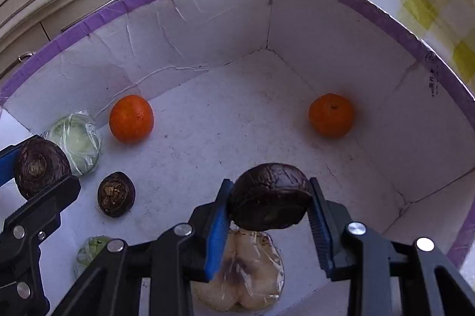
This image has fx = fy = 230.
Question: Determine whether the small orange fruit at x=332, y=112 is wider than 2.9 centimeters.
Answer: Yes

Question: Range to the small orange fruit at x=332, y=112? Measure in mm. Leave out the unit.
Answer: 196

